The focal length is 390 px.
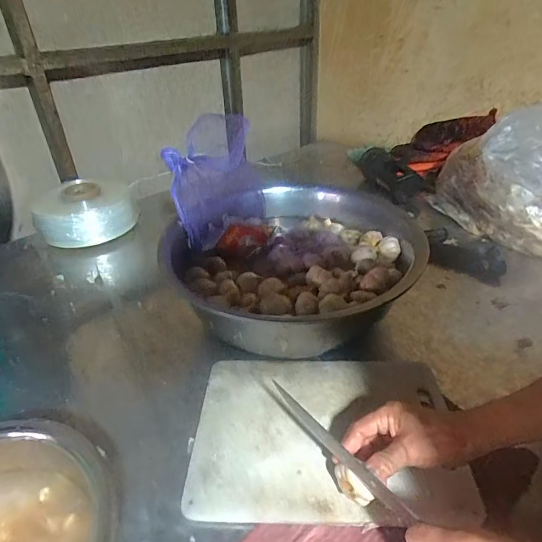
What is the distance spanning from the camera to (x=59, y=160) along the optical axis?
3.398 feet

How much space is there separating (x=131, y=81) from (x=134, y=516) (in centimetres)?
110.6

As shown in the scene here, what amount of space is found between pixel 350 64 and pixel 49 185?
3.855ft

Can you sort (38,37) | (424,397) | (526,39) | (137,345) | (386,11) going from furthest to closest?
(386,11)
(526,39)
(38,37)
(137,345)
(424,397)

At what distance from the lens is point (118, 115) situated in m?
1.157

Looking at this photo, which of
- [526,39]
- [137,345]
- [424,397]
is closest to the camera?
[424,397]

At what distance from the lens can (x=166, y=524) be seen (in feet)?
1.469

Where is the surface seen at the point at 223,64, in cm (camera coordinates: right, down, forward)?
(-16.8, -73.6, 140.0)

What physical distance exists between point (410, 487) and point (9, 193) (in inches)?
44.65

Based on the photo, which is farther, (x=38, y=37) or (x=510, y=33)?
(x=510, y=33)

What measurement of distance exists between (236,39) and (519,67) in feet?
2.801

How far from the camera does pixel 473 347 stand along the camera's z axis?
66.2cm

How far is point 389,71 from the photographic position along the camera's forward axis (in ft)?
4.568

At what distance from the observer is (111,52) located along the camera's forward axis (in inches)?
42.61

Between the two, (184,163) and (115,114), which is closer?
(184,163)

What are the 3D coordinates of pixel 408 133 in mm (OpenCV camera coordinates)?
(496, -496, 1417)

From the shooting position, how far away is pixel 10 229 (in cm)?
107.5

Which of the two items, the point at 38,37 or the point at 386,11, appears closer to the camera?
the point at 38,37

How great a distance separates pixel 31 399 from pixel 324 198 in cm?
65.0

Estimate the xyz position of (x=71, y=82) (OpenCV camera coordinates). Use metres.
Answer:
(-0.514, -0.486, 1.010)

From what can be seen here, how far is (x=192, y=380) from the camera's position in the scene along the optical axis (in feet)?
2.038

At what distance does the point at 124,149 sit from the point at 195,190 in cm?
64.5

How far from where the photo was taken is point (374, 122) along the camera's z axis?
58.36 inches
